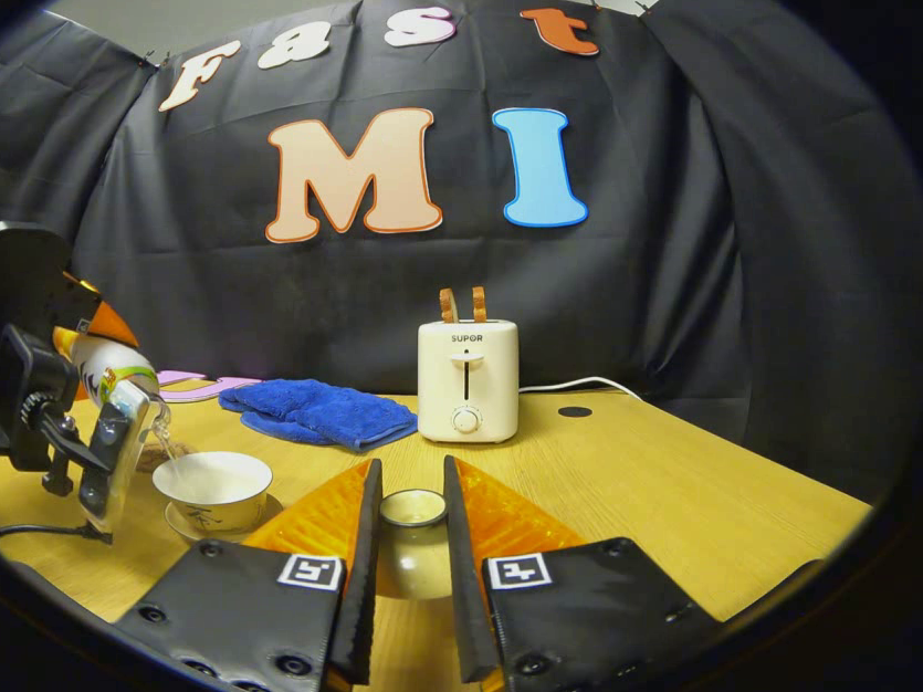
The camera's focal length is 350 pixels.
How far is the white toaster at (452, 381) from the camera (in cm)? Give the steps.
Actual size ≈ 12.4 cm
Edge pixels: (418, 381), (517, 381)
Size in pixels = 517 − 418 = 99 px
Depth = focal length × actual size ÷ size in pixels = 350 × 12.4 ÷ 99 = 43.8 cm
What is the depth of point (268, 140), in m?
0.73
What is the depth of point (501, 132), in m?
0.65
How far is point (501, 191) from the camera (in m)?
0.66
